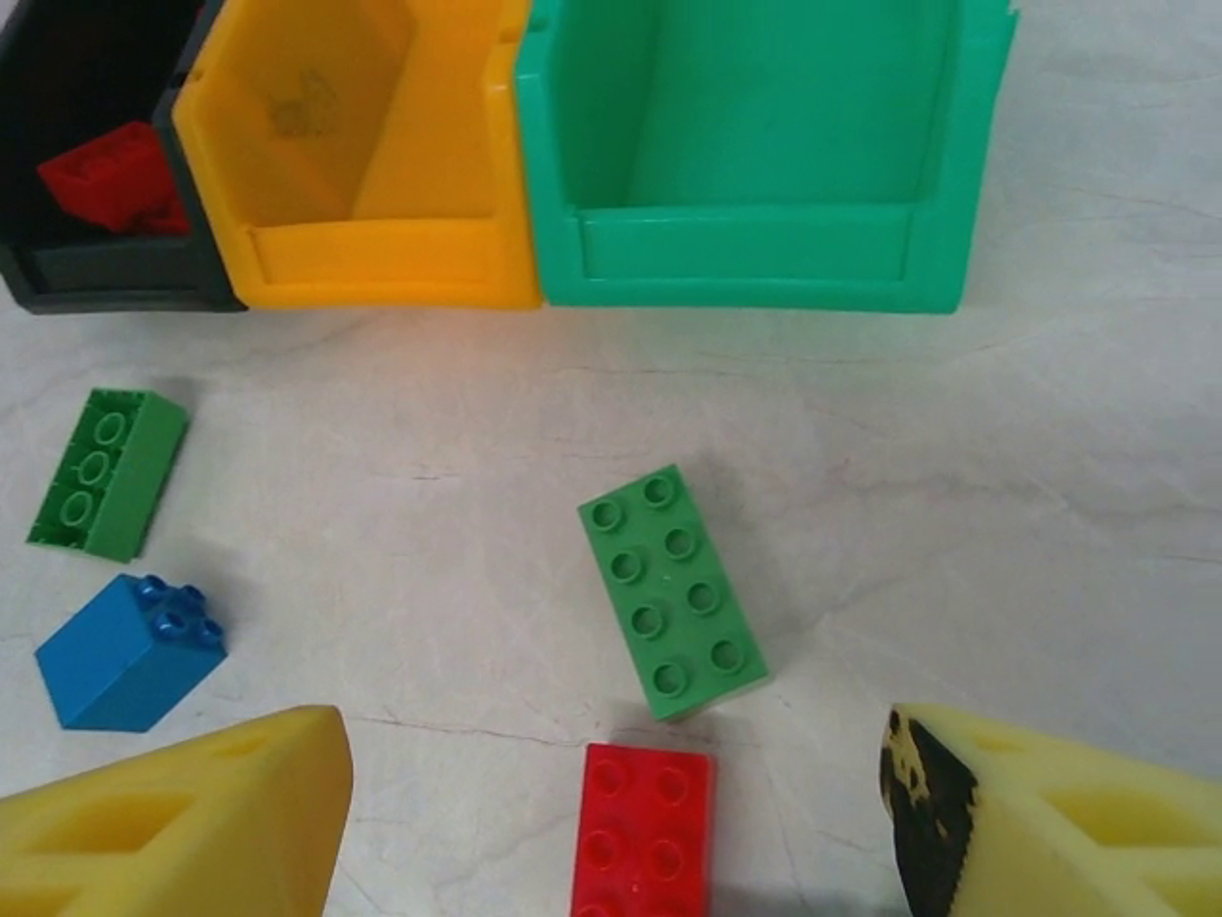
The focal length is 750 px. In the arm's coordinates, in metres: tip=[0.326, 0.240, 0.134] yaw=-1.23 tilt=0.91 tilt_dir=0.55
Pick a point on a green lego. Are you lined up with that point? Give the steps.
Green lego: at (684, 629)
Where the gripper would land, going straight down: (734, 773)
Error right in the image: about -0.008 m
Error up in the image: about 0.035 m
Image right, in the arm's axes = (cos(yaw), sin(yaw)) = (cos(-1.23), sin(-1.23)) = (0.334, -0.942)
Image up, in the arm's axes = (-sin(yaw), cos(yaw)) = (0.942, 0.334)
Move = error right * image right + error up * image up = -0.008 * (0.334, -0.942) + 0.035 * (0.942, 0.334) = (0.030, 0.019) m
Target = tip + move = (0.326, 0.240) + (0.030, 0.019) = (0.356, 0.259) m
Distance to move = sqrt(0.030^2 + 0.019^2) = 0.036 m
Lined up (within 0.02 m)? 0.036 >= 0.02, so no
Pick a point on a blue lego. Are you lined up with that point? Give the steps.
Blue lego: at (142, 644)
Where the gripper would land, going straight down: (734, 773)
Error right in the image: about -0.176 m
Error up in the image: about 0.038 m
Image right, in the arm's axes = (cos(yaw), sin(yaw)) = (cos(-1.23), sin(-1.23)) = (0.334, -0.942)
Image up, in the arm's axes = (-sin(yaw), cos(yaw)) = (0.942, 0.334)
Move = error right * image right + error up * image up = -0.176 * (0.334, -0.942) + 0.038 * (0.942, 0.334) = (-0.023, 0.178) m
Target = tip + move = (0.326, 0.240) + (-0.023, 0.178) = (0.303, 0.418) m
Distance to move = sqrt((-0.023)^2 + 0.178^2) = 0.179 m
Lined up (within 0.02 m)? 0.179 >= 0.02, so no
